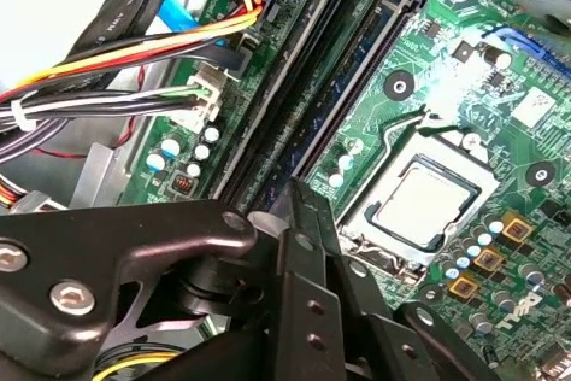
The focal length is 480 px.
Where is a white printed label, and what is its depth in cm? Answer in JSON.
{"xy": [535, 106], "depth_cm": 18.9}
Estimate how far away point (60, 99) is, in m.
0.14
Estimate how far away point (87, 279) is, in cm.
7.8
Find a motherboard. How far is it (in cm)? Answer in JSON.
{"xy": [468, 122], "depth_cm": 19.5}
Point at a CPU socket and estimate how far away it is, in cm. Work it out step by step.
Location: (430, 186)
Edges: (384, 269), (455, 131)
Apparent size = sqrt((455 - 384)**2 + (269 - 131)**2) = 155 px
Real size ~ 7.1 cm
Depth = focal length * real size / apparent size = 480 * 7.1 / 155 = 22.0 cm
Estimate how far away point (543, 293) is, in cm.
23.6
